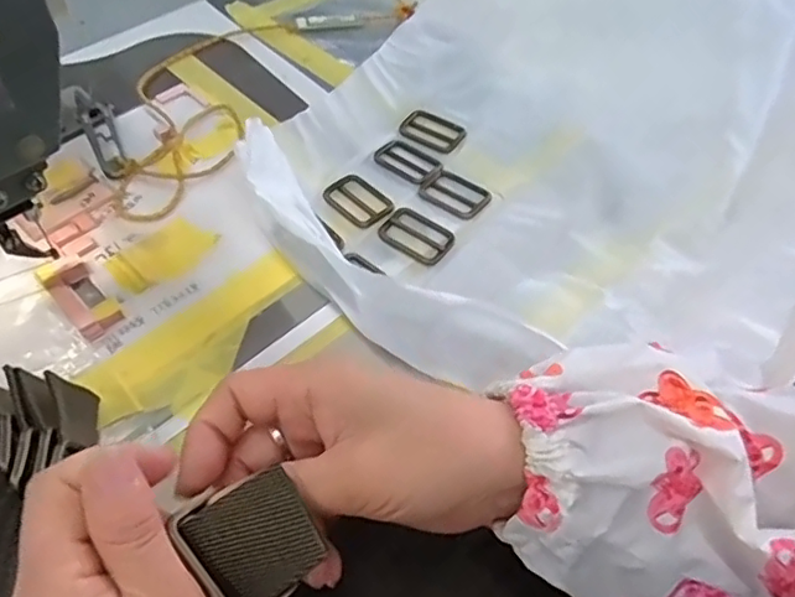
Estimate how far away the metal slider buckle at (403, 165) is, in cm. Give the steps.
Opposite edges: (380, 147), (429, 175)
Real span ~ 3.9 cm
Span in the image = sqrt((429 - 380)**2 + (175 - 147)**2) = 56 px
Focal length ~ 690 px
Distance = focal length * real span / span in the image = 690 * 3.9 / 56 = 48.1 cm
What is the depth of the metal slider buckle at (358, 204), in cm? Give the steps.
Opposite edges: (334, 182), (381, 219)
Real span ~ 3.9 cm
Span in the image = sqrt((381 - 334)**2 + (219 - 182)**2) = 60 px
Distance = focal length * real span / span in the image = 690 * 3.9 / 60 = 44.9 cm
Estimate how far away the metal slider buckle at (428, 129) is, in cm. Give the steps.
Opposite edges: (403, 119), (459, 144)
Real span ~ 4.3 cm
Span in the image = sqrt((459 - 403)**2 + (144 - 119)**2) = 61 px
Distance = focal length * real span / span in the image = 690 * 4.3 / 61 = 48.6 cm
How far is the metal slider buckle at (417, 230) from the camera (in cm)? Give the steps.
Opposite edges: (386, 219), (447, 253)
Real span ~ 4.3 cm
Span in the image = sqrt((447 - 386)**2 + (253 - 219)**2) = 70 px
Distance = focal length * real span / span in the image = 690 * 4.3 / 70 = 42.4 cm
